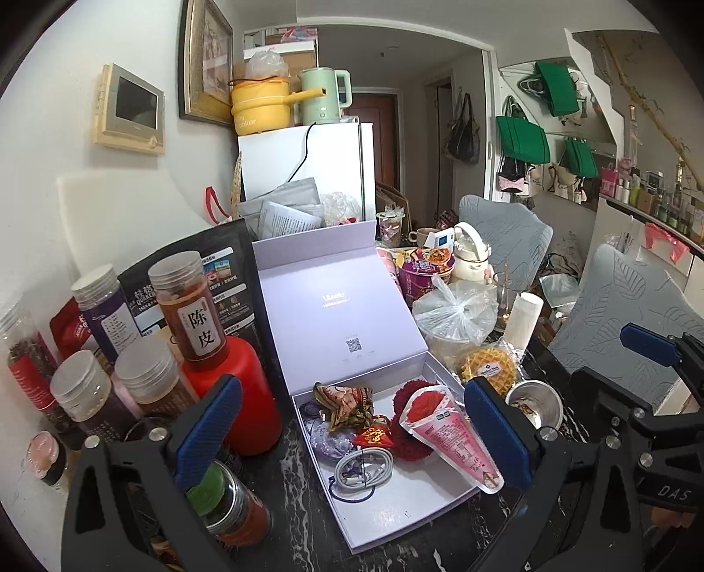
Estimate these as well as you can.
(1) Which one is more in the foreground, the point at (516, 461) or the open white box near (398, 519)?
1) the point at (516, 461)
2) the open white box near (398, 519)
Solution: 1
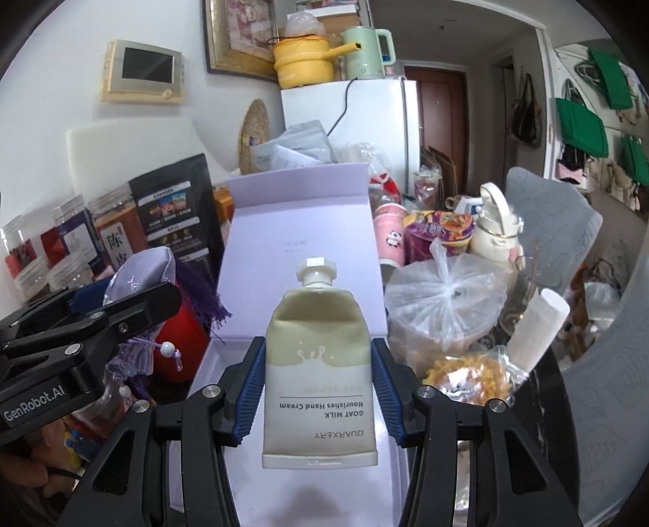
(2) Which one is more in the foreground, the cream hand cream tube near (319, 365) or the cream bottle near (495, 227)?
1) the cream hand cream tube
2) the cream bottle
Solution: 1
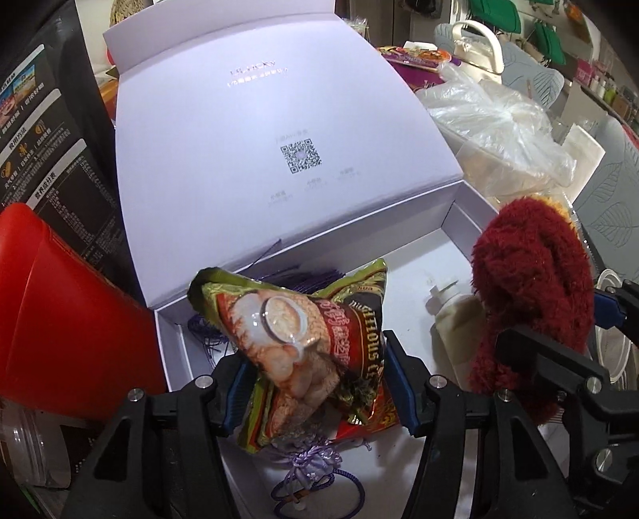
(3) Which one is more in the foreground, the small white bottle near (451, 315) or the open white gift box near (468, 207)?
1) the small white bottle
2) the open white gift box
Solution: 1
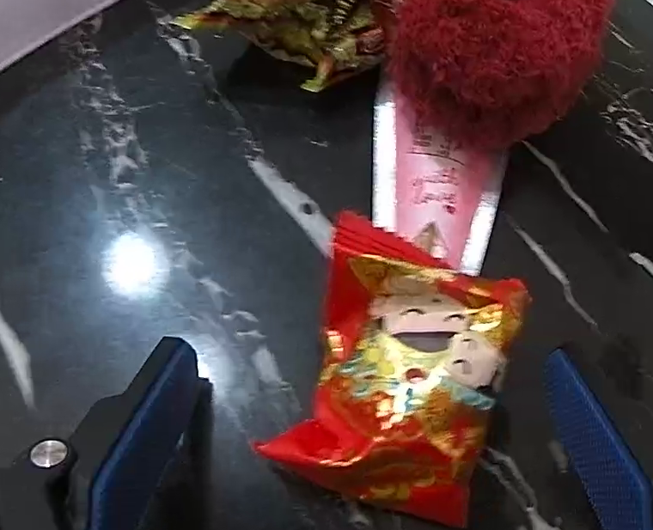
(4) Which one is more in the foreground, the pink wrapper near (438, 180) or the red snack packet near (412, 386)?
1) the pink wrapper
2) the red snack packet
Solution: 2
